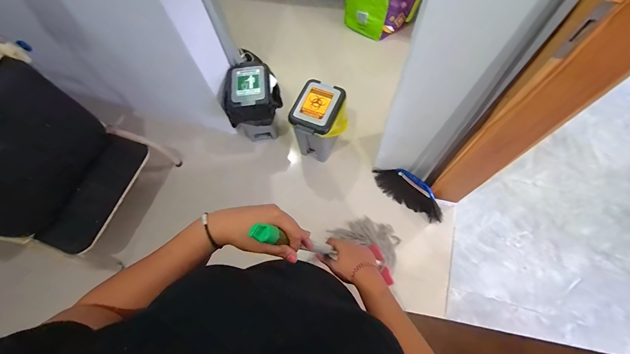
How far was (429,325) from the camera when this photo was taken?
818 millimetres

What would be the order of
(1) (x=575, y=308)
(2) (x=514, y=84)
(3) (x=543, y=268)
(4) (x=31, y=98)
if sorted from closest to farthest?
(2) (x=514, y=84) < (4) (x=31, y=98) < (1) (x=575, y=308) < (3) (x=543, y=268)

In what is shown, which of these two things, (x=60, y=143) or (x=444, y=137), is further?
(x=60, y=143)

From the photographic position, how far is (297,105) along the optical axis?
1.21 m

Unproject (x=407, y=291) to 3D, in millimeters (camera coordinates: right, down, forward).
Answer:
(416, 515, 1248)

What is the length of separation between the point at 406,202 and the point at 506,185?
481 mm

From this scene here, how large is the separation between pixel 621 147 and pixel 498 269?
3.023 feet

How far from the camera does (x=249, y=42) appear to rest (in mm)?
1531

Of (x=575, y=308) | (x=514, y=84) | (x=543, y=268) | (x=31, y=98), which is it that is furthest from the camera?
(x=543, y=268)

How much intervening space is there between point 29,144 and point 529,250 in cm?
213.8

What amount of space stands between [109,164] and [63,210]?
0.24 meters

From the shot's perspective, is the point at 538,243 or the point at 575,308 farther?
the point at 538,243

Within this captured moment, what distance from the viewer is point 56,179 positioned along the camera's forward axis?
43.85 inches

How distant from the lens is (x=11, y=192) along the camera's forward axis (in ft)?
3.42

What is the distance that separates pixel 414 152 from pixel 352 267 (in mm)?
849

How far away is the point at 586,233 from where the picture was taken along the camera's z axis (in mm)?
1288

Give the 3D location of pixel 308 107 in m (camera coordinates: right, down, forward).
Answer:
(-0.027, -0.298, 1.193)

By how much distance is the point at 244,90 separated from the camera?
48.24 inches

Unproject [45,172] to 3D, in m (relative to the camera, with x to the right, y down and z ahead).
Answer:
(-1.062, -0.019, 1.098)

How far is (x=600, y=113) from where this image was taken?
1.48m

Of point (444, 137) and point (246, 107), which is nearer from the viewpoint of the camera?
point (444, 137)

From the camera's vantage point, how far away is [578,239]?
1.29m

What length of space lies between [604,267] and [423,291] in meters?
0.80
